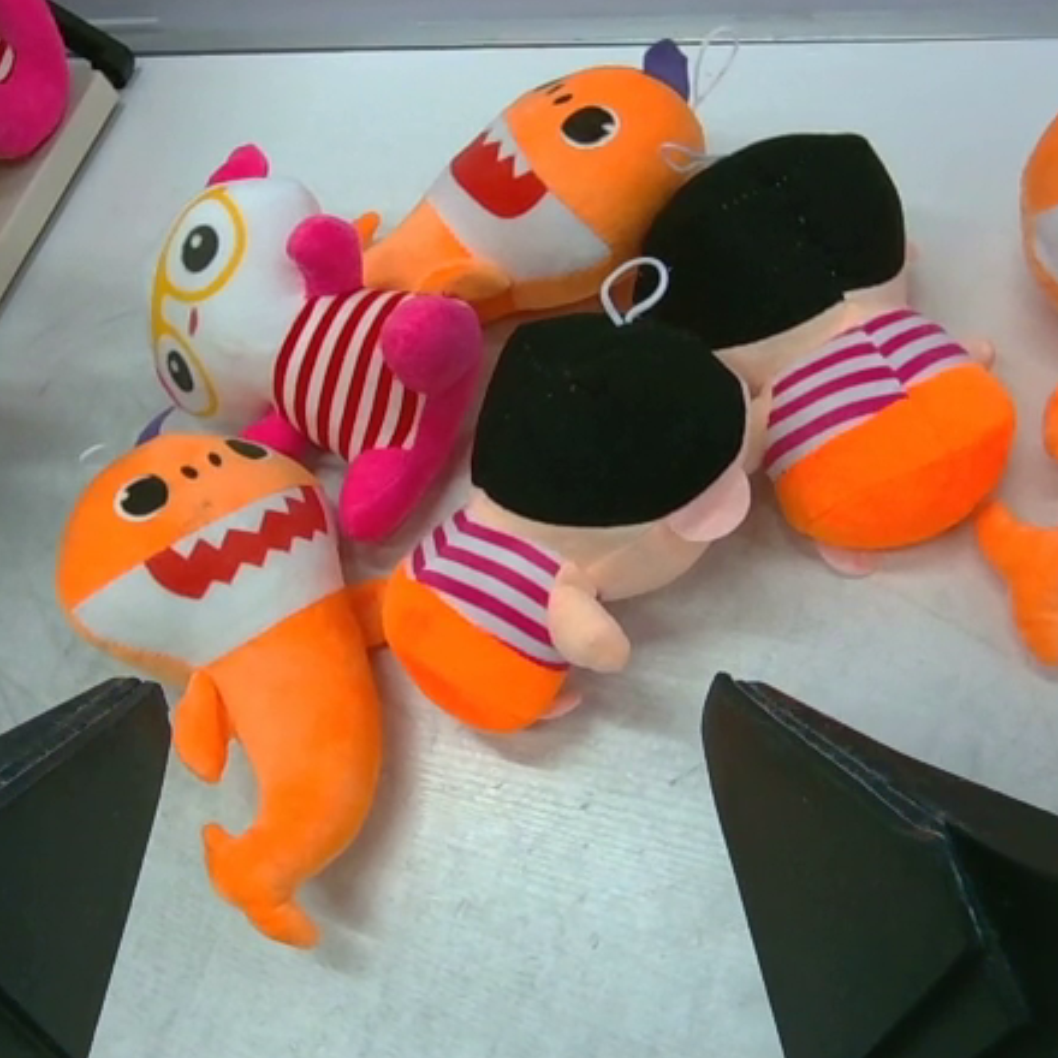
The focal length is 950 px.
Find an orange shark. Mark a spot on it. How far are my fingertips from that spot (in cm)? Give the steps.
Where the fingertips would meet: pixel (416, 686), depth ≈ 14.9 cm
Orange shark: pixel (203, 571), depth ≈ 38.2 cm
Ahead = object depth - fingertip depth = 38.2 - 14.9 = 23.3 cm
Right of the fingertips ≈ -9.1 cm
Down from the fingertips ≈ -1.7 cm
Total distance = √(ahead² + right² + down²) = √(23.3² + (-9.1)² + (-1.7)²) = 25.1 cm
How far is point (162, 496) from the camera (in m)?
0.393
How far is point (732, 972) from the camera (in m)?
0.339
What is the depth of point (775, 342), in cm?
36.8
